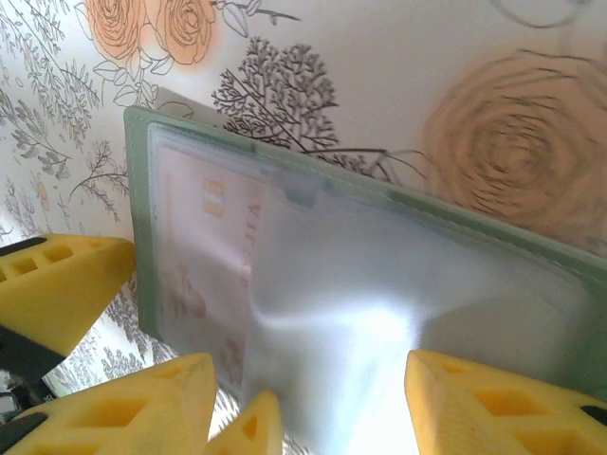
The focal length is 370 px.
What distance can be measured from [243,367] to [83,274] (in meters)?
0.083

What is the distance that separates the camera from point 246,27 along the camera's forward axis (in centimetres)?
10.5

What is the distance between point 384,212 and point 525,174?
0.099 feet

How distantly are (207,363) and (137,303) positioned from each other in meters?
0.098

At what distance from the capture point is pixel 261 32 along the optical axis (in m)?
0.102

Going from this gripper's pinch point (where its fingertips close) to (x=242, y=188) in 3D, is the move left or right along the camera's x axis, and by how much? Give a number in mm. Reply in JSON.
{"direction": "left", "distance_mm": 20}

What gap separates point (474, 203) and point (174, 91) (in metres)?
0.106

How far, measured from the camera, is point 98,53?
0.150 meters

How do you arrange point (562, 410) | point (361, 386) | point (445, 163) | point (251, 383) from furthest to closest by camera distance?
point (251, 383) > point (361, 386) > point (445, 163) > point (562, 410)

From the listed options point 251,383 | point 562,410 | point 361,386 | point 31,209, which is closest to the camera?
point 562,410

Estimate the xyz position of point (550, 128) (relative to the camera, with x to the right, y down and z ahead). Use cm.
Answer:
(4.7, -1.9, 7.0)

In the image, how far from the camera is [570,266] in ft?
0.234

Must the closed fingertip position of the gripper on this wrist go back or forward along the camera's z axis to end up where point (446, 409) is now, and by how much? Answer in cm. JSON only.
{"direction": "back", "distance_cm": 2.4}

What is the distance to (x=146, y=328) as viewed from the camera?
0.565 feet

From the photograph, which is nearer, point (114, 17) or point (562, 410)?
point (562, 410)

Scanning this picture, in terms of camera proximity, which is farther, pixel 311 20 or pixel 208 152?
pixel 208 152

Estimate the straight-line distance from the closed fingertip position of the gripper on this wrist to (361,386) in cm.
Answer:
2.2

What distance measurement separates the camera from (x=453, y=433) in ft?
0.218

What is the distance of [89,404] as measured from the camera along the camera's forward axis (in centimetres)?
6.7

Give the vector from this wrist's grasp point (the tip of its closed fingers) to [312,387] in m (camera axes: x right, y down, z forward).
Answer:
(0.001, 0.014, 0.021)

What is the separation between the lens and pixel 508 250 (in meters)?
0.077

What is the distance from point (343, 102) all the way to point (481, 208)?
42 mm

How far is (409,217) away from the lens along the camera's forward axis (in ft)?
0.282

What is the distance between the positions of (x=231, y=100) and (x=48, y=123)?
139mm

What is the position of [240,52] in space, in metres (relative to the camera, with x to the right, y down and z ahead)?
(-0.019, -0.051, 0.108)

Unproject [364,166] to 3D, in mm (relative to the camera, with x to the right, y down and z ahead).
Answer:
(15, -16, 95)
